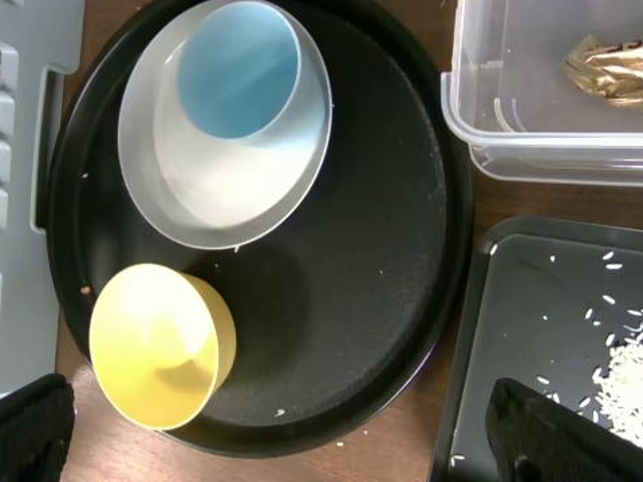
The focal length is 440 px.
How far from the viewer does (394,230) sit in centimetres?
29.8

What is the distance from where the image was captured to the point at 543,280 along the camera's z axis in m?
0.270

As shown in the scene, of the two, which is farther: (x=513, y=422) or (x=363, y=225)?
(x=363, y=225)

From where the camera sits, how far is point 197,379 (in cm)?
34.1

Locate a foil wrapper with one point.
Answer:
(638,67)

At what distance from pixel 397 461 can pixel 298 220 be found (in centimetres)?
17.9

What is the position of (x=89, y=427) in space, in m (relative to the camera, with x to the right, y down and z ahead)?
(-0.222, 0.179, 0.395)

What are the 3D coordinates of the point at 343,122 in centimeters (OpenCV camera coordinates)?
(1.5, -8.4, 30.9)

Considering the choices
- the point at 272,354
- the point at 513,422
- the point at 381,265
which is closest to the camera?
the point at 513,422

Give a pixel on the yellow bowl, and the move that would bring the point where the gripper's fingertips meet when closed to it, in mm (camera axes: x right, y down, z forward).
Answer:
(160,344), offset (-125, 52, 258)

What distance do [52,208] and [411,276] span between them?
0.322 m

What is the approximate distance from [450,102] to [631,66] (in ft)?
0.385

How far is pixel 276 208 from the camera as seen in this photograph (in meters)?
0.321

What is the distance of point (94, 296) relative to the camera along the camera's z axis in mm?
385

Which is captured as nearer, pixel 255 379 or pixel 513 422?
pixel 513 422

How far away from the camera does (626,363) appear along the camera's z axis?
0.256 metres

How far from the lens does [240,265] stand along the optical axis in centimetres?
33.7

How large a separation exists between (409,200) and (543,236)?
0.265ft

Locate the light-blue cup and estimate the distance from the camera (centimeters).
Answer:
(241, 67), 26.8 centimeters

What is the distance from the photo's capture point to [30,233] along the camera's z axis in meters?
0.370
